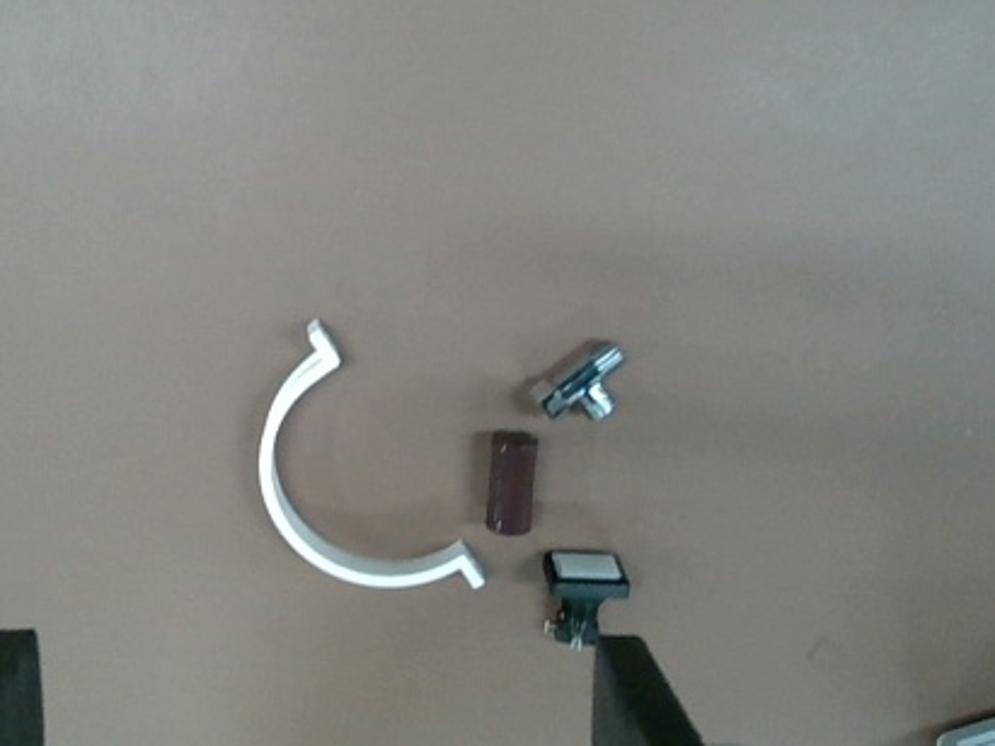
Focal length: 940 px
end effector tip to the white clip seen at (277, 490) distance = 17.4 in
forward reach from the gripper tips to the metal bolt seen at (579, 381) = 16.4 in
the brown block seen at (507, 480) offset from gripper (L/R) = right: 3.6 in
